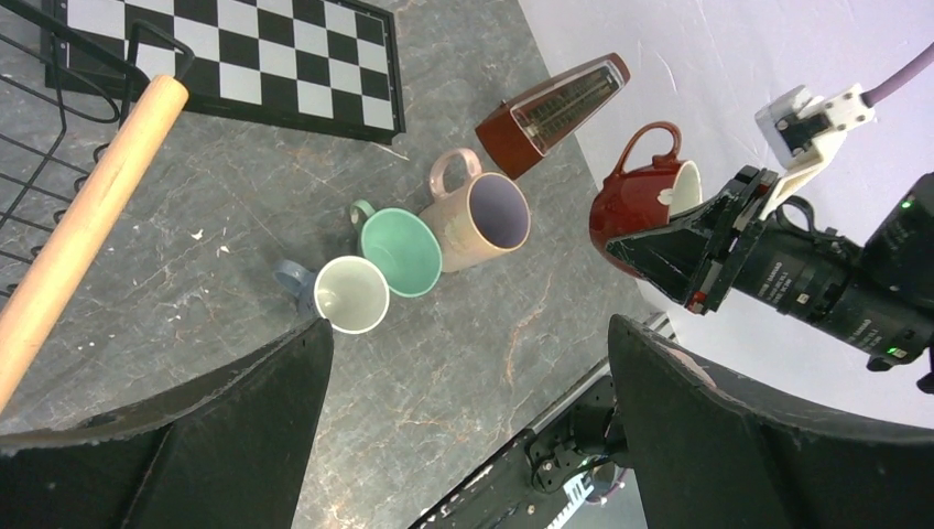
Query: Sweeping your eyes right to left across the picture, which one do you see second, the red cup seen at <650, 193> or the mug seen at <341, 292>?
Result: The mug.
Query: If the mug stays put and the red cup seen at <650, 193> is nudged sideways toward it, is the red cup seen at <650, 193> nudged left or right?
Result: Left.
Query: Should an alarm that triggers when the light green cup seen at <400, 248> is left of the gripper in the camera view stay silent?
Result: No.
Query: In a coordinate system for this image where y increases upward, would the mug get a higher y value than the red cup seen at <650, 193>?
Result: No.
